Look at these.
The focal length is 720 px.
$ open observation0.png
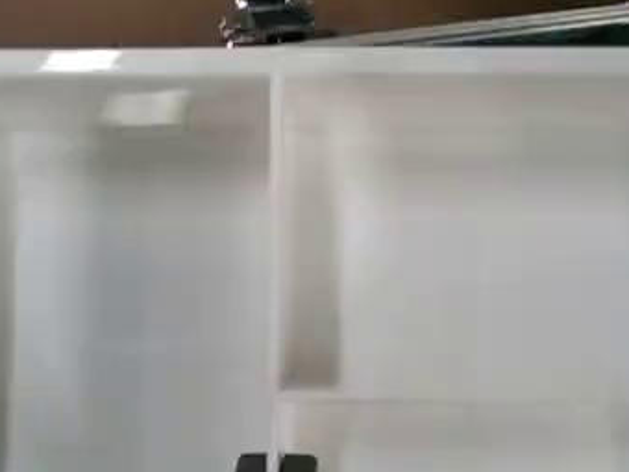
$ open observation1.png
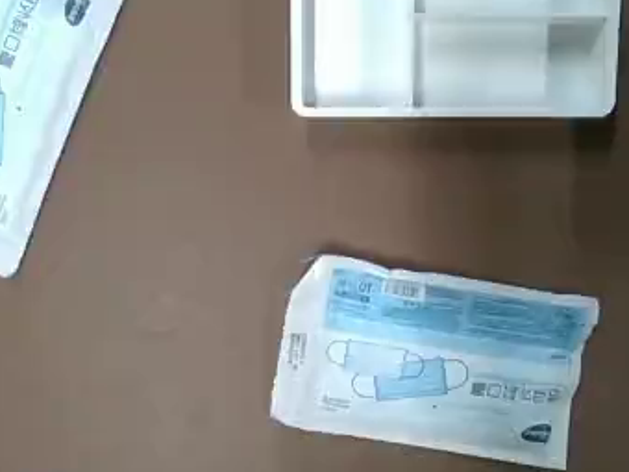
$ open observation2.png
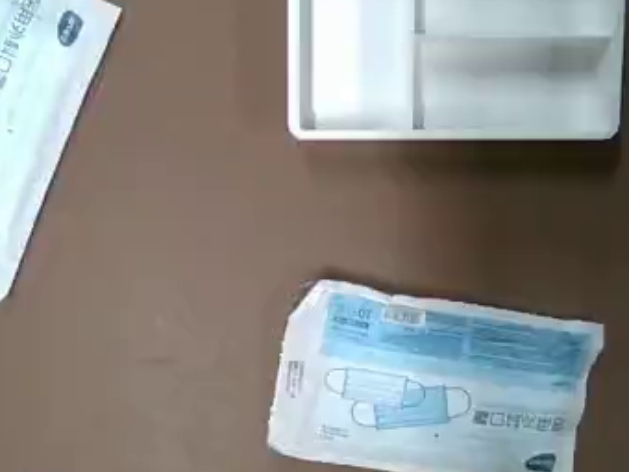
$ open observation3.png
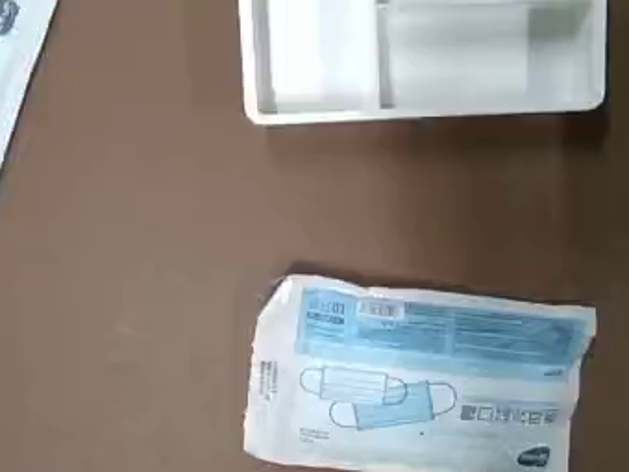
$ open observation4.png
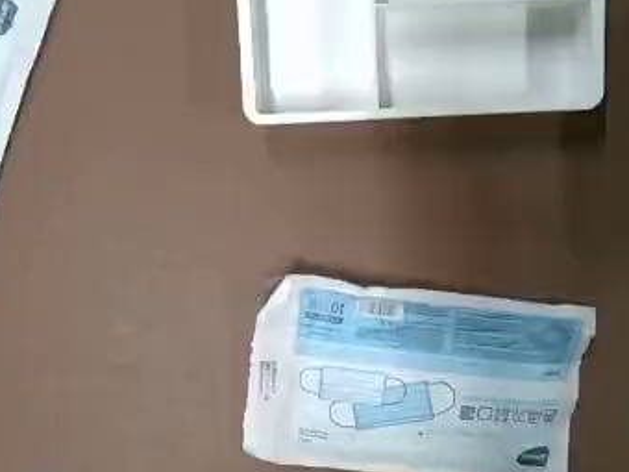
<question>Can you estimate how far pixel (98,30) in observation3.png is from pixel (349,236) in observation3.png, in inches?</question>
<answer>8.9</answer>
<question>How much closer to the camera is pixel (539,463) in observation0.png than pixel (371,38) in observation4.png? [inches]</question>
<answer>12.8</answer>
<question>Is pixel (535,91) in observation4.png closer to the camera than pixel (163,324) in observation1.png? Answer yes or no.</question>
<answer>yes</answer>
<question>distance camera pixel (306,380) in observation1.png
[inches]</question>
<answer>22.6</answer>
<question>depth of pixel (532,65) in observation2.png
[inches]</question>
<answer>21.2</answer>
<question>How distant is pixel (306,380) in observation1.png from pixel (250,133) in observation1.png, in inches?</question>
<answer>7.9</answer>
